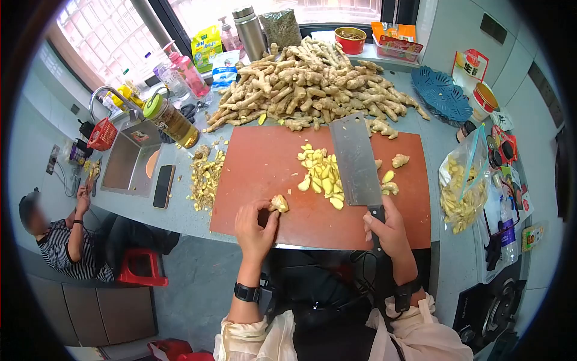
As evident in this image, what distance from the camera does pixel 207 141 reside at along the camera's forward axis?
540 millimetres

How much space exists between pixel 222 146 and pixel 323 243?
1.245 ft

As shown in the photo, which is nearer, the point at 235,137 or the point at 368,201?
the point at 368,201

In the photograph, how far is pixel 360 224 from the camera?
358 millimetres

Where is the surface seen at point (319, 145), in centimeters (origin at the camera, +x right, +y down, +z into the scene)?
(7.3, -7.6, 44.2)

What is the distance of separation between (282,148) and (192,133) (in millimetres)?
322

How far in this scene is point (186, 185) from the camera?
0.492 m

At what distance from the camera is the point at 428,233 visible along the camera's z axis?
0.319 metres

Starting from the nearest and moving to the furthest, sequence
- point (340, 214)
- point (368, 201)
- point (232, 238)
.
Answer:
point (368, 201), point (340, 214), point (232, 238)

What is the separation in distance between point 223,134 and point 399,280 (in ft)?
1.966

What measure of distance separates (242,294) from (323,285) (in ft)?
0.820

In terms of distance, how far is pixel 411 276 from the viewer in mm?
266

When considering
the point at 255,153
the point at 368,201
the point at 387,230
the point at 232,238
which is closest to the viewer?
the point at 387,230

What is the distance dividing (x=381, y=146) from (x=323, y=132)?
15.3cm

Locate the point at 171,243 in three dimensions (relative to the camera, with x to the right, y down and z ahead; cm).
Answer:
(-98.4, 56.3, 123.2)

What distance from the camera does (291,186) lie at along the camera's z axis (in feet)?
1.382

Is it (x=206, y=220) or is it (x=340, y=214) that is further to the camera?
(x=206, y=220)

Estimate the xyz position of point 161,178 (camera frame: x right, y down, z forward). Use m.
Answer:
(-0.428, 0.008, 0.507)

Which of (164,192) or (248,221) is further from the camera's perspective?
(164,192)

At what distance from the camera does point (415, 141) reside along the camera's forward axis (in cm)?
40.7

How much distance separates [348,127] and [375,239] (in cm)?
22.4

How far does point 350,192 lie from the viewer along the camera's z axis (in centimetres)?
35.8

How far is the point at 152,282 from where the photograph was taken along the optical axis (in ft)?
3.442
